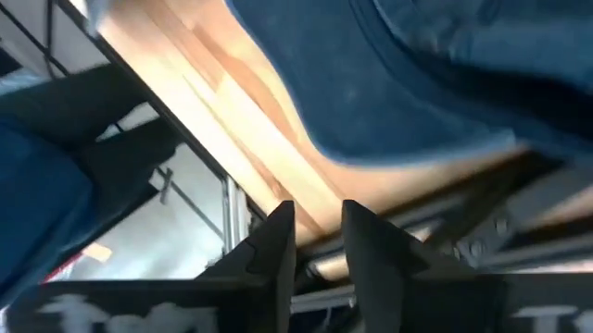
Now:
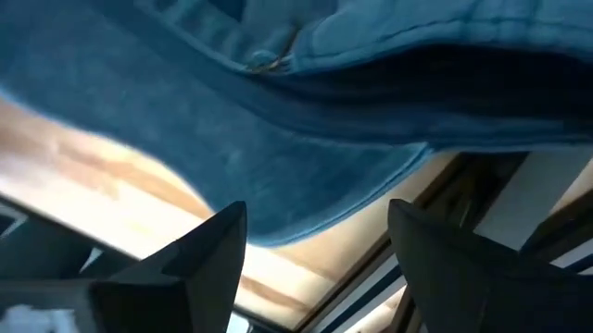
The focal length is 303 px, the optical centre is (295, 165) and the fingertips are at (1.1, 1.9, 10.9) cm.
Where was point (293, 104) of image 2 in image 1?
[424, 77]
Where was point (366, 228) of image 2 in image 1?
[405, 184]
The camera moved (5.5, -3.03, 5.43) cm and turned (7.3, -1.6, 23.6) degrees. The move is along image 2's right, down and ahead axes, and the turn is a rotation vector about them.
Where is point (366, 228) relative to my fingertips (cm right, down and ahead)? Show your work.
Same point in image 1: (405, 184)
Lens distortion: small
With the camera's turn undone = (405, 184) rotated by (-7.3, 1.6, -23.6) degrees = (421, 174)
Shift in x = 421 − 366 = 55 px
Pixels from centre = 421 − 295 = 126 px
Depth = (focal length × move right − pixels from centre × move ahead) ÷ shift = (303 × 5.5 − 126 × 5.43) ÷ 55 = (1666.5 − 684.18) ÷ 55 = 982.32 ÷ 55 = 17.9 cm
Right of the camera = (x − centre x) × depth ÷ focal length = (366 − 295) × 17.9 ÷ 303 = 4.2 cm
Down from the camera = (y − centre y) × depth ÷ focal length = (228 − 165) × 17.9 ÷ 303 = 3.7 cm
From the fingertips = (right, down, depth) − fingertips = (4.2, 3.7, 17.9) − (1.1, 1.9, 10.9) = (3.1, 1.8, 7.0) cm
Would the fingertips close on that exact spot? no
